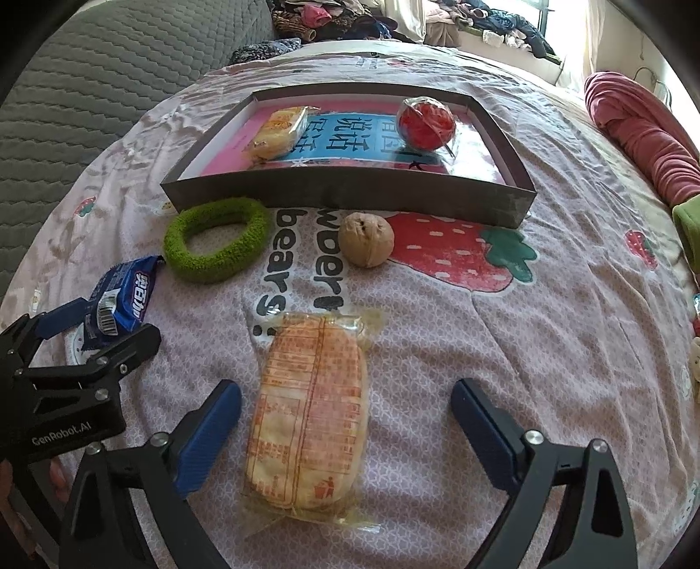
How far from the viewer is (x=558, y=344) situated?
116mm

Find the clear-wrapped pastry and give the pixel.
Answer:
(308, 416)

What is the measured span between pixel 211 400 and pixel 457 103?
400 millimetres

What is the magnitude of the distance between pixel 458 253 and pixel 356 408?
0.117 meters

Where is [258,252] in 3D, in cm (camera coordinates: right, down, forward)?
(-5.7, -3.4, 16.1)

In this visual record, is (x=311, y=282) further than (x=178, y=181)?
No

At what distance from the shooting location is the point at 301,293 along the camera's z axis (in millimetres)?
146

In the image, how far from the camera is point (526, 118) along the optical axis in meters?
0.278

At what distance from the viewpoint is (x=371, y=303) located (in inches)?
5.49

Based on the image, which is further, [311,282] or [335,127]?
[335,127]

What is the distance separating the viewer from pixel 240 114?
0.854ft

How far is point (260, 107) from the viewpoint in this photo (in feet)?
0.953

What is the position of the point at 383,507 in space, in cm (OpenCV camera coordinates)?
(1.4, 8.2, 8.6)

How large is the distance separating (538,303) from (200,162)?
31.3cm

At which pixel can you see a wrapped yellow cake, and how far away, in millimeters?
(278, 131), 199 millimeters

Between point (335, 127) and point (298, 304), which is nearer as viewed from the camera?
point (298, 304)

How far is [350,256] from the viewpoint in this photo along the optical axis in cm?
14.9

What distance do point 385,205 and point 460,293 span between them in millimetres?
84

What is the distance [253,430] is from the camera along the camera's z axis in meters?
0.087
